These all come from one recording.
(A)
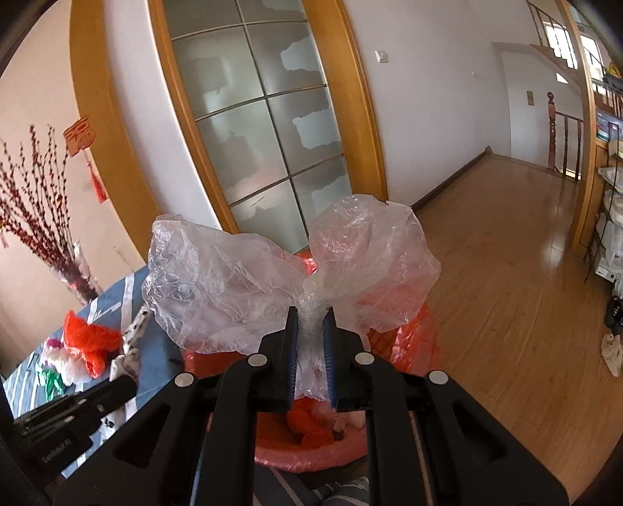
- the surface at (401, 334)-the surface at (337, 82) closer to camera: The surface at (401, 334)
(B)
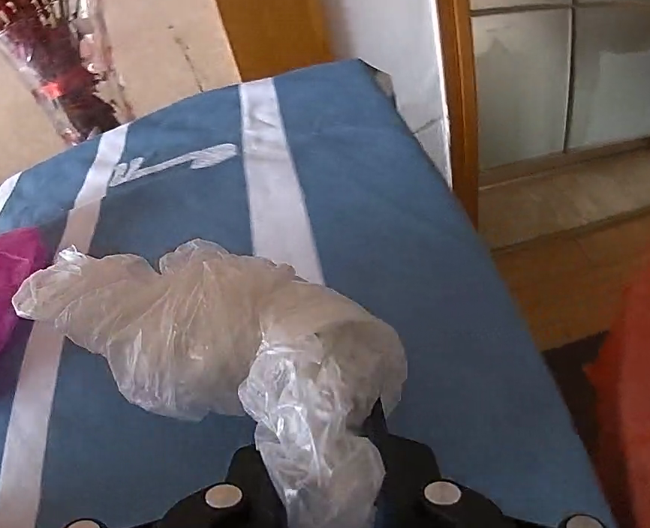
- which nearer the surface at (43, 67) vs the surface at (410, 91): The surface at (43, 67)
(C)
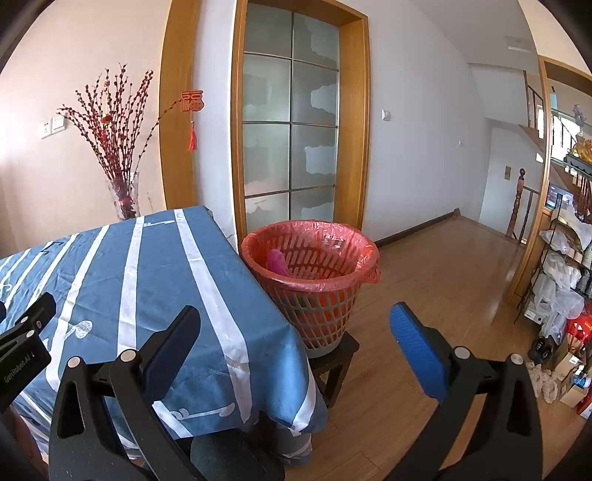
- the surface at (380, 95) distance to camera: 143.7 centimeters
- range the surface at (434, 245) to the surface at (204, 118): 238.2 centimeters
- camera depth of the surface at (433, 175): 225.4 centimeters
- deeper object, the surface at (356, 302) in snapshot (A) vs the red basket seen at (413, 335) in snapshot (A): The red basket seen at (413, 335) in snapshot (A)
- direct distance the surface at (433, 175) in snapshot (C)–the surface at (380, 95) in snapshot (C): 130.6 centimeters
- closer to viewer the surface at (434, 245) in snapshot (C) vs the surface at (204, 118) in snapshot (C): The surface at (204, 118) in snapshot (C)
